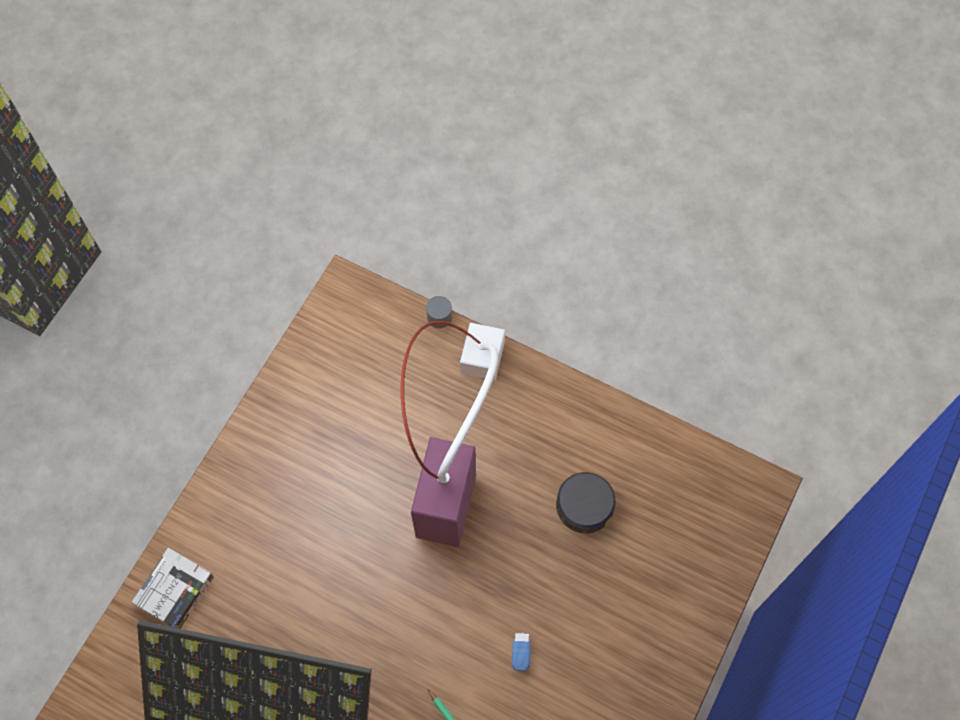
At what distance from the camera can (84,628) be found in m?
2.573

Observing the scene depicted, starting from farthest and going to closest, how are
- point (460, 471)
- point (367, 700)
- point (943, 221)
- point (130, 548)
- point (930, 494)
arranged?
point (943, 221) → point (130, 548) → point (460, 471) → point (367, 700) → point (930, 494)

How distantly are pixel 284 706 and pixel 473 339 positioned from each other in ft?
1.944

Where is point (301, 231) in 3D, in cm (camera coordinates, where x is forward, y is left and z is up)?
(293.5, 41.8, 30.1)

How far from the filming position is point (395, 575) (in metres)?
1.798

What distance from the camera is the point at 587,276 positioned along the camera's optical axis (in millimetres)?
2885

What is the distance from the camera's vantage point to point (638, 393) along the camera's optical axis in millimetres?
2770

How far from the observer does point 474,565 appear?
1.803m

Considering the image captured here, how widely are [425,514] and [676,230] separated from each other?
4.732ft

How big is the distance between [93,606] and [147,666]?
1.020 meters

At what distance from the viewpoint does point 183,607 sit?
69.07 inches

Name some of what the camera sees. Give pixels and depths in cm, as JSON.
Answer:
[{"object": "box", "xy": [173, 589], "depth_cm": 176.5}, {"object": "can", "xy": [585, 502], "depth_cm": 180.2}]

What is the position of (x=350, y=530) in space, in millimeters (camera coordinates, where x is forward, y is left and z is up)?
(1824, 189, -248)

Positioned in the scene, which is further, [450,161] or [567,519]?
[450,161]

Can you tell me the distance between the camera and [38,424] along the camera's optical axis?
9.019ft

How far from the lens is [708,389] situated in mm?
2773

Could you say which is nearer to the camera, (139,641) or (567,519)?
(139,641)

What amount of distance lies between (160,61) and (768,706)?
86.50 inches
